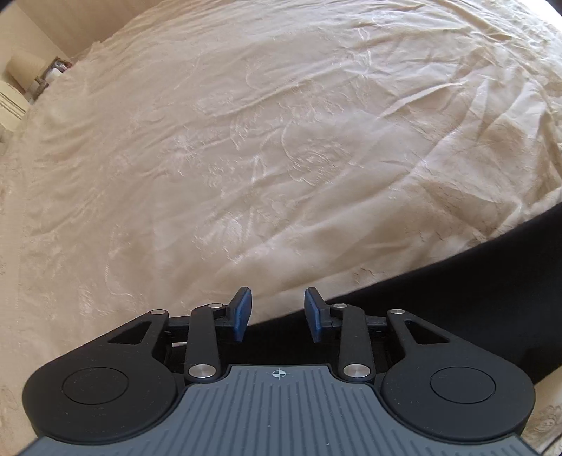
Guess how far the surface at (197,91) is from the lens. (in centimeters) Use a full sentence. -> From the lens, the surface at (197,91) is about 31.2 centimeters away.
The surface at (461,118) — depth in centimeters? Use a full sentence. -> The estimated depth of the surface at (461,118) from the camera is 19.3 centimeters.
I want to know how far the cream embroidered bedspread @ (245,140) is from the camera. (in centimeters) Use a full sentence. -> The range from the camera to the cream embroidered bedspread @ (245,140) is 25.4 centimeters.
